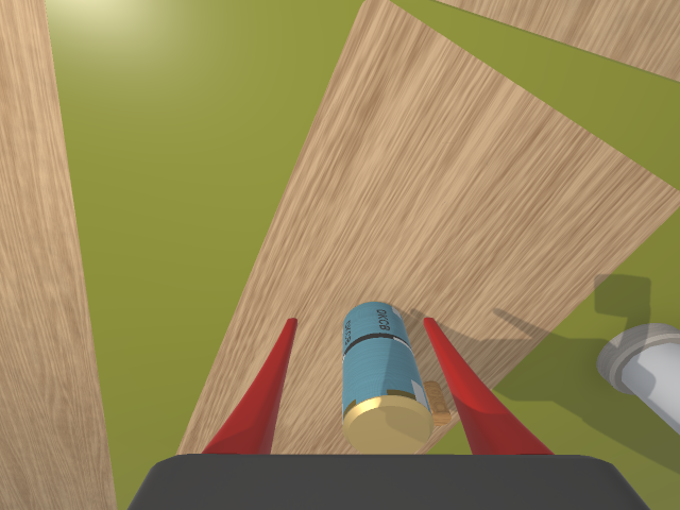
[request] Give me the depth of the spot at pixel (308, 324). Use millimetres. Roughly is fine. Just the number.
[reply] 310
[request] Which is further off, the cylinder at (437, 403) or the can at (381, 384)?
[reply] cylinder
[request] camera to the spot at pixel (520, 50) distance pls
Use millimetres. Roughly is fine. Just the number.
[reply] 204
[request] How much distance separates the camera from the spot at pixel (54, 509)? Use millimetres. Roughly is fine. Just the number.
[reply] 1689
[request] Work out how far the spot at pixel (169, 52) is from the camera's viewpoint. Use millimetres. Roughly is fine. Just the number.
[reply] 208
[request] Depth reading at the spot at pixel (196, 64)? Use millimetres. Roughly is fine. Just the number.
[reply] 211
